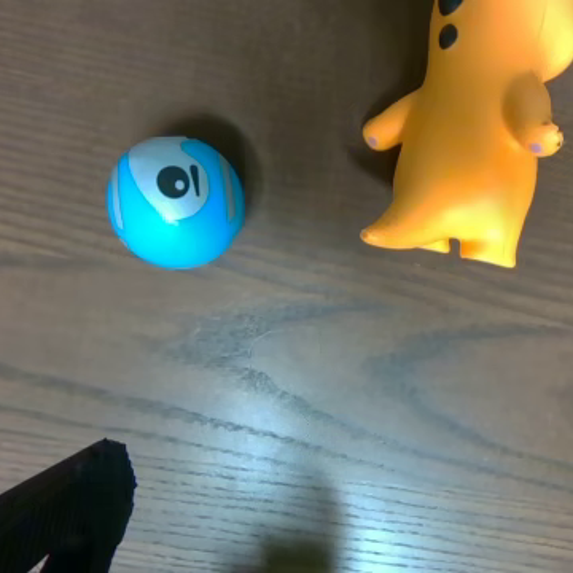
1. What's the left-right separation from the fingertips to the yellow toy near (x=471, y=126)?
1.9 in to the right, more or less.
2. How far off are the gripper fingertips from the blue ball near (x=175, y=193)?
Around 5.9 in to the blue ball near (x=175, y=193).
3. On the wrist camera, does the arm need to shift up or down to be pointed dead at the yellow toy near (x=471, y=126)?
Up, in the image.
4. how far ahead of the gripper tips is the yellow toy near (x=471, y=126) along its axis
5.8 in from the fingertips.
